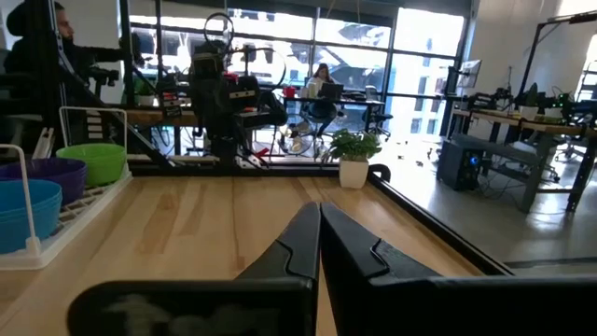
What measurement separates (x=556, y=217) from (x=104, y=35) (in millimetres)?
5176

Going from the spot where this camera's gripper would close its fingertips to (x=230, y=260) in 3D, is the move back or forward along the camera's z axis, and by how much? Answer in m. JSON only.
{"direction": "forward", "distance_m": 0.307}

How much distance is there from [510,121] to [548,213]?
97.8 centimetres

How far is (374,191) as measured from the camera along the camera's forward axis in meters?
0.723

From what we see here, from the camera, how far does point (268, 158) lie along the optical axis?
0.847 m

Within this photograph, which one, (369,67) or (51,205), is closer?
(51,205)

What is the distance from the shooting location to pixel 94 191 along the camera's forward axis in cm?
56.7

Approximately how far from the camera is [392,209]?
63.0 centimetres

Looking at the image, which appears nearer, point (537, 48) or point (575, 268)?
point (575, 268)

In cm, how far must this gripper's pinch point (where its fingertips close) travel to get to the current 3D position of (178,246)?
38.9

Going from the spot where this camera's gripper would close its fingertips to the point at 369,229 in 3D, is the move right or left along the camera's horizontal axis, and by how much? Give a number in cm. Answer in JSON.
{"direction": "right", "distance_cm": 11.8}

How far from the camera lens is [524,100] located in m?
3.045

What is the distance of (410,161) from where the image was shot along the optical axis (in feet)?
14.324

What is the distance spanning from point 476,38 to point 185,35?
4333mm

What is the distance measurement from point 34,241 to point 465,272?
0.566m

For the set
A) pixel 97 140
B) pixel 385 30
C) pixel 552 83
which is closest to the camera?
pixel 97 140

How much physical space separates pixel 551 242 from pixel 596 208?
1.337 metres

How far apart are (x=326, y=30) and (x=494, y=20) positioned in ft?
8.169

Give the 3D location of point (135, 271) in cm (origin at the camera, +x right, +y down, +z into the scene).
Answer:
(-20.3, 13.1, 37.9)

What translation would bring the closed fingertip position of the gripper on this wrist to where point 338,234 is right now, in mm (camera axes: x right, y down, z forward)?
(0, 0, -28)

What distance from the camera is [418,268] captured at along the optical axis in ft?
0.204

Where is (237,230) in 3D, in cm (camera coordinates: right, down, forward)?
(-9.8, 10.4, 50.0)

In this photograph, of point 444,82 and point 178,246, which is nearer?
point 178,246

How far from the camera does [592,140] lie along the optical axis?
2.817 m

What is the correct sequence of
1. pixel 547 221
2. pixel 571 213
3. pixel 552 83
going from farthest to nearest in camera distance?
pixel 552 83 > pixel 571 213 > pixel 547 221

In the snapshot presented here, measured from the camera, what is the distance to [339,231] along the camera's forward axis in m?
0.081

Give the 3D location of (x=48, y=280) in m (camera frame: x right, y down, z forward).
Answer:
(-0.290, 0.133, 0.350)
